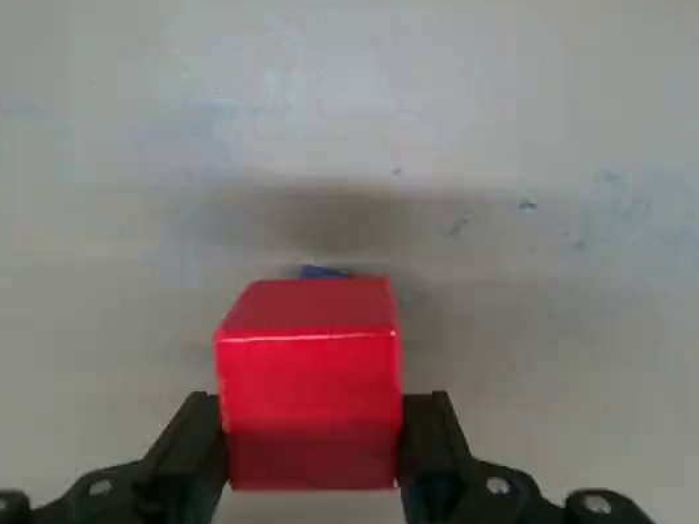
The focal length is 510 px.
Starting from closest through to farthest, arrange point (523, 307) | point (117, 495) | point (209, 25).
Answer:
point (117, 495)
point (209, 25)
point (523, 307)

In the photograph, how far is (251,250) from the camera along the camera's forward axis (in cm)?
23.5

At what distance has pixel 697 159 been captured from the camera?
227 millimetres

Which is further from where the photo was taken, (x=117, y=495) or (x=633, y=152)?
(x=633, y=152)

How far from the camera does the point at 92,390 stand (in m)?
0.250

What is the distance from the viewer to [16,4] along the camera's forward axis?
0.212 m

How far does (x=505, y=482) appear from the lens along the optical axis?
10.0cm

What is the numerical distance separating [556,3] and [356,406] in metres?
0.192

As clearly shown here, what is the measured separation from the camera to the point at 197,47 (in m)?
0.216

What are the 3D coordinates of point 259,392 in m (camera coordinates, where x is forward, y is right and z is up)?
(0.121, -0.021, -0.031)

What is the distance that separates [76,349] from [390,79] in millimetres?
195

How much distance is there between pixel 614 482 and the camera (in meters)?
0.263

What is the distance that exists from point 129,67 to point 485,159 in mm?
161

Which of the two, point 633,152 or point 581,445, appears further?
point 581,445

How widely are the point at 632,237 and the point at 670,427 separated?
10.3 centimetres

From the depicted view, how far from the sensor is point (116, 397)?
0.824ft

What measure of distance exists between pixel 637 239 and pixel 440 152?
0.102 metres

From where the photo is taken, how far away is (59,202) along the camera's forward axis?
0.755ft

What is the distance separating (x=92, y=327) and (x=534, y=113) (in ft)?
0.746

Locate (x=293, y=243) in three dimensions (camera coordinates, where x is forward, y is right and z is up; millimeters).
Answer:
(235, -26, 9)

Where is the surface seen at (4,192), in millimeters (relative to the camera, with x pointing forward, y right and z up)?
(229, -157, 32)

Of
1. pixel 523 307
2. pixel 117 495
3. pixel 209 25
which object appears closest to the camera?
pixel 117 495

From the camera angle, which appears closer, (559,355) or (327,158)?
(327,158)
